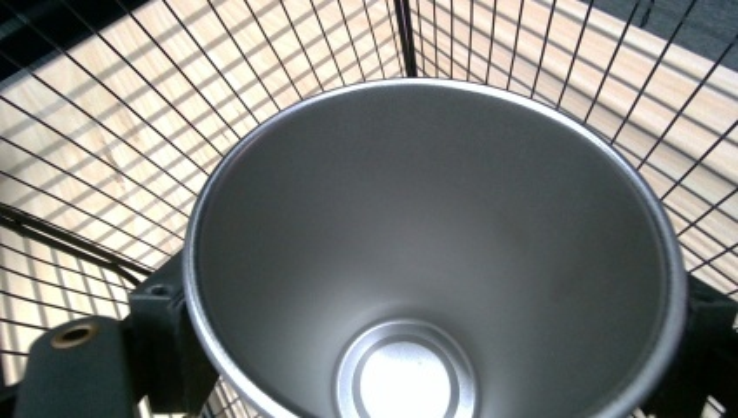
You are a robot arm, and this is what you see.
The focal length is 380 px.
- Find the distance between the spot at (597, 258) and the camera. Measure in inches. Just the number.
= 2.8
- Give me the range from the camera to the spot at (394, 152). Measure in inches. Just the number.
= 3.6
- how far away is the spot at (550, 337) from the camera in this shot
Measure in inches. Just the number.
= 3.2
